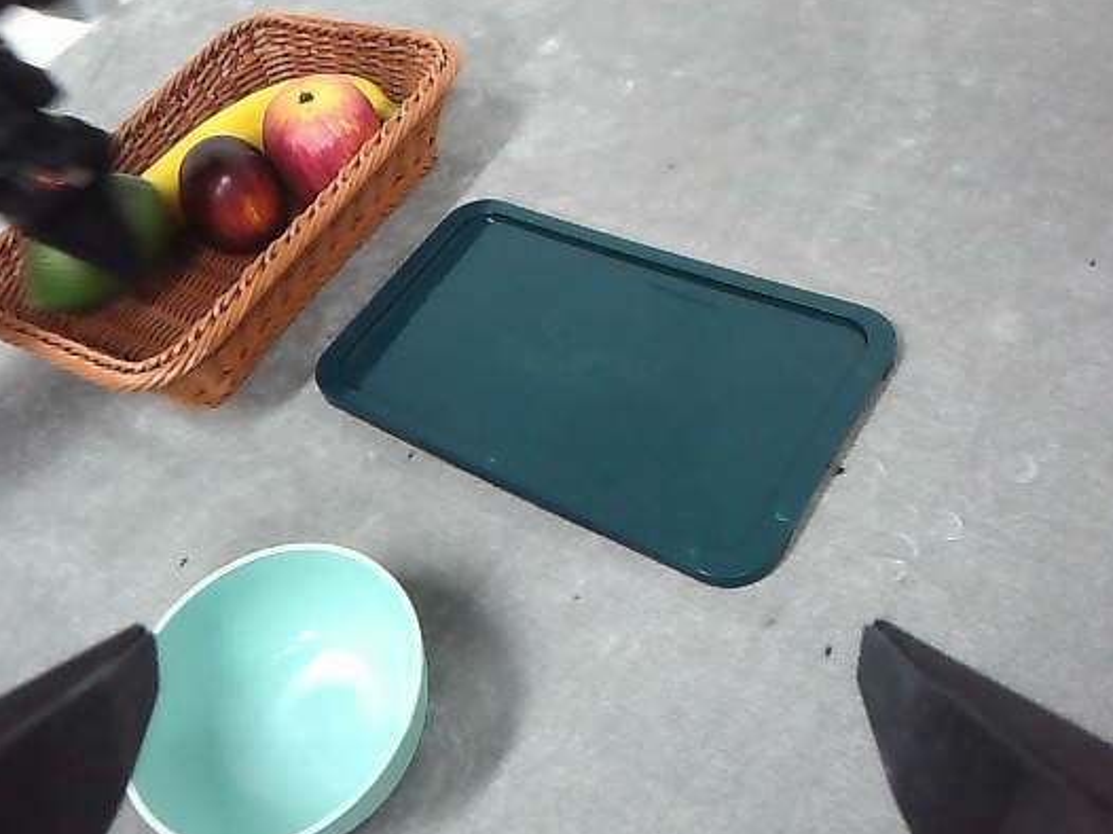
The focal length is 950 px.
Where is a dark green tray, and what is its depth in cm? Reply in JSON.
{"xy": [608, 379], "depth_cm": 47.4}
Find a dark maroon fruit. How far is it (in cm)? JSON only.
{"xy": [229, 189], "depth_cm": 54.2}
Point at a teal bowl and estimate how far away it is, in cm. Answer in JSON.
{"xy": [284, 693], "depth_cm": 40.6}
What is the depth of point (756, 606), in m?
0.39
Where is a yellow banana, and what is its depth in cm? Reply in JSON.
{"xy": [225, 125], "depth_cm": 58.7}
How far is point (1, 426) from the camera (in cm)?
55.4
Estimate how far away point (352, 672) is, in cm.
41.1
